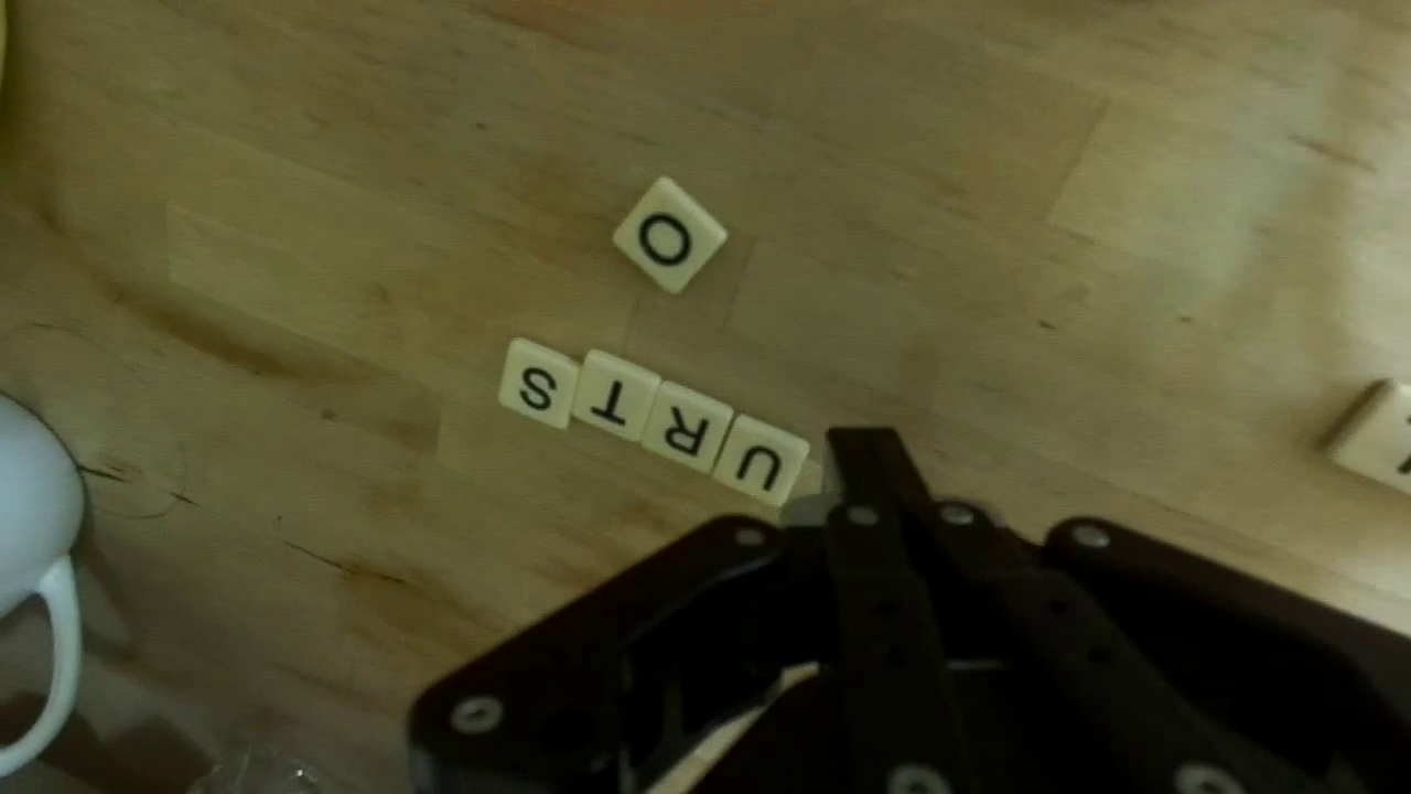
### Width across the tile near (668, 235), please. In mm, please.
19 millimetres

